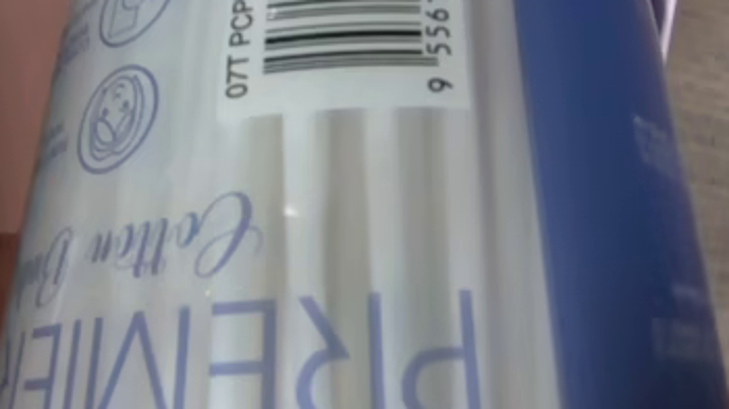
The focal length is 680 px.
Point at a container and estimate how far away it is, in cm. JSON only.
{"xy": [362, 322], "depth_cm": 5.3}
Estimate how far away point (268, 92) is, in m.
0.06
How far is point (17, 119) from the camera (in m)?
0.18
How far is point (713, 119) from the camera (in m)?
0.19
